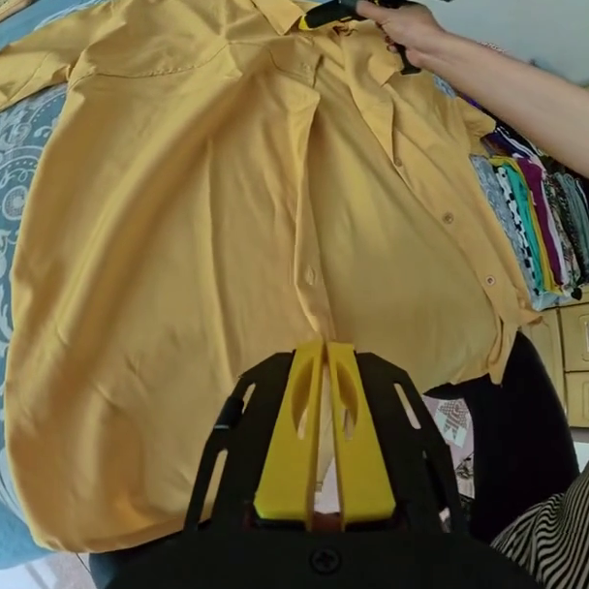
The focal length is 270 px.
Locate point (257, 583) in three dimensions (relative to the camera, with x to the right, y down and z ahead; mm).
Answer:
(-9, 54, 33)

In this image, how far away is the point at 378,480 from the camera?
58mm

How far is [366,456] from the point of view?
0.065 m

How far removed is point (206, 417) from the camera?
201 millimetres

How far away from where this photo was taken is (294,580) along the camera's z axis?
33mm

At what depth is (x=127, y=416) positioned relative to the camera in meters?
0.165

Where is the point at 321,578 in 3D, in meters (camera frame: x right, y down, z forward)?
(0.004, 0.053, 0.033)

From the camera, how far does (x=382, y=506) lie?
0.167ft

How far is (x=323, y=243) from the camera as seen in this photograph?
284 millimetres

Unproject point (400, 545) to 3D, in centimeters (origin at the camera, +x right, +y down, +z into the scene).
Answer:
(2.1, 5.0, 3.7)

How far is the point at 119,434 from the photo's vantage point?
0.511 feet

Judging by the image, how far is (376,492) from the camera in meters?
0.055
